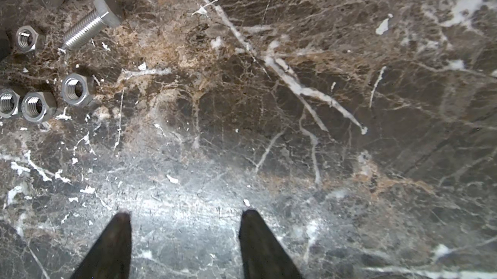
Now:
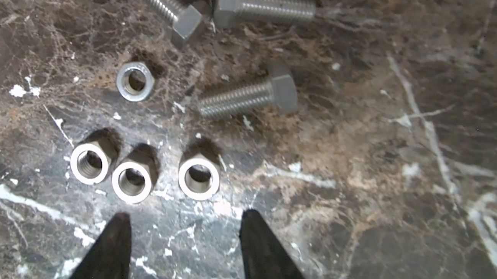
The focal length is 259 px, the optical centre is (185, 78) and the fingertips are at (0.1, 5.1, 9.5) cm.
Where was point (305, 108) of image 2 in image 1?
[137, 23]
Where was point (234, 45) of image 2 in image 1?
out of view
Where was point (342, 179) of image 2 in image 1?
[174, 65]
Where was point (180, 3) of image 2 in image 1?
out of view
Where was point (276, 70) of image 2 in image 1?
out of view
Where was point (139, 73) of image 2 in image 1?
[27, 33]
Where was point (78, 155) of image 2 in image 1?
out of view
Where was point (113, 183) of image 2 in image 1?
[25, 115]
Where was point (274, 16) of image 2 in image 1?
out of view
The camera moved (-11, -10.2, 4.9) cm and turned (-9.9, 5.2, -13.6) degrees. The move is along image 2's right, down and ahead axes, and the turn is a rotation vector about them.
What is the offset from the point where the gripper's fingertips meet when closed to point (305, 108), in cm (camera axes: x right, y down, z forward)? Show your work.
Same point in image 1: (137, 23)
Lens distortion: small
Without the rotation = (137, 23) rotated by (9.9, -5.2, 13.6) degrees = (130, -41)
Disparity in x = 130 - 305 = -175 px
Pixels from centre = 130 - 185 = -55 px
Depth = (focal length * move right - pixels from centre * move ahead) / disparity = (259 * (-11) - (-55) * 4.9) / (-175) = (-2849 - (-269.5)) / (-175) = -2579.5 / (-175) = 14.7 cm
Right of the camera = (x - centre x) * depth / focal length = (305 - 185) * 14.7 / 259 = 6.8 cm
Down from the camera = (y - centre y) * depth / focal length = (108 - 78) * 14.7 / 259 = 1.7 cm
Offset = (right, down, depth) - fingertips = (6.8, 1.7, 14.7) - (0.1, 5.1, 9.5) = (6.7, -3.4, 5.2) cm
Between the fingers? no
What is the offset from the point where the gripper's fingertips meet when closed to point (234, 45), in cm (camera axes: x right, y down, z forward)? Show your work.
Same point in image 1: out of view, so can't triangulate
Depth ~ 14.9 cm
Right of the camera = (x - centre x) * depth / focal length = (234 - 185) * 14.9 / 259 = 2.8 cm
Down from the camera = (y - centre y) * depth / focal length = (45 - 78) * 14.9 / 259 = -1.9 cm
Offset = (right, down, depth) - fingertips = (2.8, -1.9, 14.9) - (0.1, 5.1, 9.5) = (2.7, -7.0, 5.4) cm
Between the fingers? no
